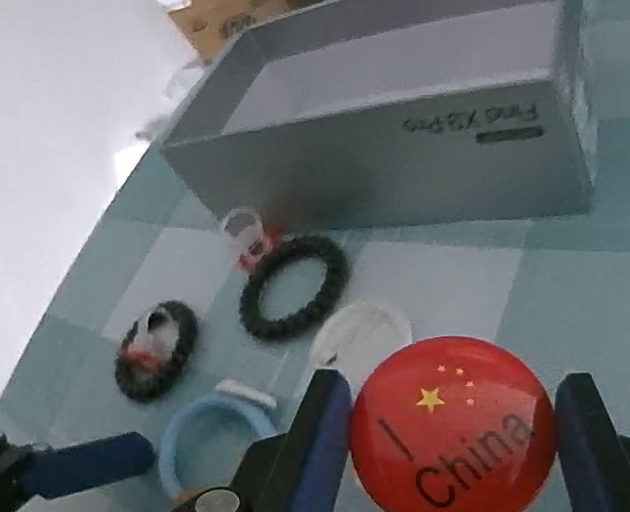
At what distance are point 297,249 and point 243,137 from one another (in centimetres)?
5.8

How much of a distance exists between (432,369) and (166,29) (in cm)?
126.1

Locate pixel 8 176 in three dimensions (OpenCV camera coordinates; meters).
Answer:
(-0.580, -0.137, 1.015)

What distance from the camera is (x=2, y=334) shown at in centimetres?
103.6

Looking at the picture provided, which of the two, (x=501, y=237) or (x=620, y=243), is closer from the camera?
(x=620, y=243)

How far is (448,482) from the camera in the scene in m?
0.102

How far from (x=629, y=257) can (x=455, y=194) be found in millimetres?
70

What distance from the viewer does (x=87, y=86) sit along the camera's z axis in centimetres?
110.7

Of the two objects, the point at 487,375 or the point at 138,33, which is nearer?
the point at 487,375

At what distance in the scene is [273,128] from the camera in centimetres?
23.0

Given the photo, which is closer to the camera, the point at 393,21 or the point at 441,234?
the point at 441,234

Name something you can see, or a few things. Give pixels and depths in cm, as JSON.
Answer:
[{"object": "red badge", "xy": [452, 449], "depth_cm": 10.3}, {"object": "grey box", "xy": [401, 132], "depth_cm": 20.7}]

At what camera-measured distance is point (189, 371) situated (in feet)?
0.874

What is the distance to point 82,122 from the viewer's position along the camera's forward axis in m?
1.110

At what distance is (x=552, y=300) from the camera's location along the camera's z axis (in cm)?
19.2

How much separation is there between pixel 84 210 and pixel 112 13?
0.395 metres

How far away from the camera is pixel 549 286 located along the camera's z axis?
196 mm

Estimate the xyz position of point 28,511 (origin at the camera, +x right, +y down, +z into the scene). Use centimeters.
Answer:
(-15.4, 12.8, 26.7)
